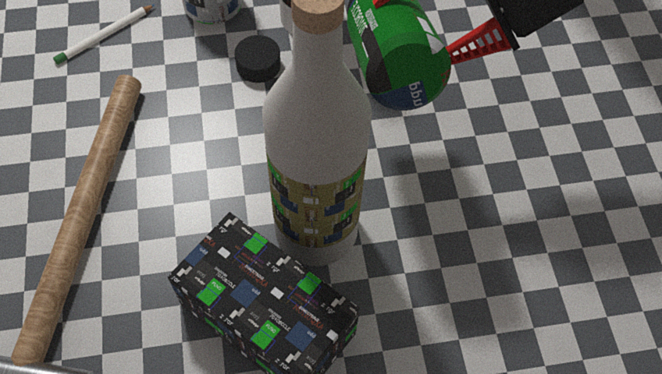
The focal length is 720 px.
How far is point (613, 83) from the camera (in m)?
0.750
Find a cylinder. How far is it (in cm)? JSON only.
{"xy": [258, 58], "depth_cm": 72.9}
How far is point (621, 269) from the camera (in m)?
0.650
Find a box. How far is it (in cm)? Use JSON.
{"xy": [264, 301], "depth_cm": 55.6}
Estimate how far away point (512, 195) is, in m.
0.684
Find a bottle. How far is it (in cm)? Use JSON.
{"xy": [316, 139], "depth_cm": 47.2}
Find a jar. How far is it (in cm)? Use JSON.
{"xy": [398, 53], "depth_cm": 50.8}
